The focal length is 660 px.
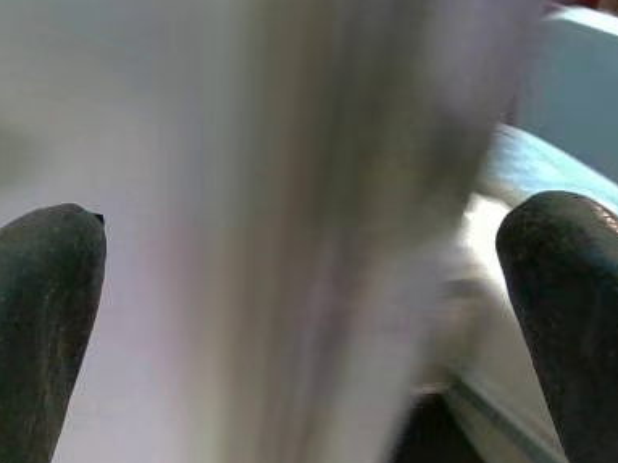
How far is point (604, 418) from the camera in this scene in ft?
0.264

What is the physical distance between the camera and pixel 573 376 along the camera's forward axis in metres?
0.086

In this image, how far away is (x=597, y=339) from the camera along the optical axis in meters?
0.081

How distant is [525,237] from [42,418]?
0.070m

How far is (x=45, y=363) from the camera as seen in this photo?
3.06 inches

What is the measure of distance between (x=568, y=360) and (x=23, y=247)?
70 mm

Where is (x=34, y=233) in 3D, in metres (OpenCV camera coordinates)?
(-0.035, 0.000, 0.080)

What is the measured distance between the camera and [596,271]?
81mm

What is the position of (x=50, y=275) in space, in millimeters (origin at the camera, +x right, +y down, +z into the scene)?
(-31, 5, 77)

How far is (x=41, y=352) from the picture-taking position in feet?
0.247

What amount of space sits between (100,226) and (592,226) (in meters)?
0.069

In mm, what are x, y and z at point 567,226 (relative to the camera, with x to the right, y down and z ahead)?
(34, -1, 89)

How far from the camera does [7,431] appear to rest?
0.067 meters

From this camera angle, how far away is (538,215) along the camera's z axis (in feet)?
0.312

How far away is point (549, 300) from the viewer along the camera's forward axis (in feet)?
0.300
